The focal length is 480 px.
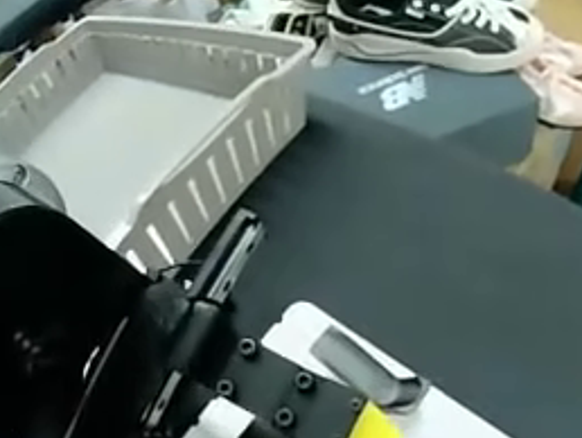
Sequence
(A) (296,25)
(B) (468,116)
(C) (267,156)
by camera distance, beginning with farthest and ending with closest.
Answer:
(A) (296,25) > (B) (468,116) > (C) (267,156)

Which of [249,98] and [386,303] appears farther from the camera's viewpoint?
[249,98]

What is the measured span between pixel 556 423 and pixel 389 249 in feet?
0.514

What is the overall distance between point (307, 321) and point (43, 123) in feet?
1.414

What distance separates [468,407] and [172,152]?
0.326 m

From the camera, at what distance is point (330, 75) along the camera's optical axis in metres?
0.652

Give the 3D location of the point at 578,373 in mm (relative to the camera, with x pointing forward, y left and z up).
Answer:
(236, -172, -87)

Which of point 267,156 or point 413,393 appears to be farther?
point 267,156

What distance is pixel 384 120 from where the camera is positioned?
0.399 meters

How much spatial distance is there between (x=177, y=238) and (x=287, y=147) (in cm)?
12.6

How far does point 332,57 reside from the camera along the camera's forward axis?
734 mm

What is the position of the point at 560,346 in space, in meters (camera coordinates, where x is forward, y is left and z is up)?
(0.249, -0.164, -0.072)

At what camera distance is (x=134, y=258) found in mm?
289

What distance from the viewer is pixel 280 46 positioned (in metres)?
0.370

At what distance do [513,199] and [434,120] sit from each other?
267 millimetres

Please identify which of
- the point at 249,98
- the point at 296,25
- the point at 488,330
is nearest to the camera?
the point at 488,330

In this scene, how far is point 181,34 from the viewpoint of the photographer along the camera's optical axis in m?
0.431

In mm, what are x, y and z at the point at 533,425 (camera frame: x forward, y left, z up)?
(224, -136, -113)

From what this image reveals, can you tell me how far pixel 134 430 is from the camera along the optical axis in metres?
0.132

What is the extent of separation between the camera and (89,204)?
41.3cm

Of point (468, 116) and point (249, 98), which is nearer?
point (249, 98)

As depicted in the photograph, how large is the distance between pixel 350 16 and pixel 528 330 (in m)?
0.491

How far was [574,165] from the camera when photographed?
3.256 ft
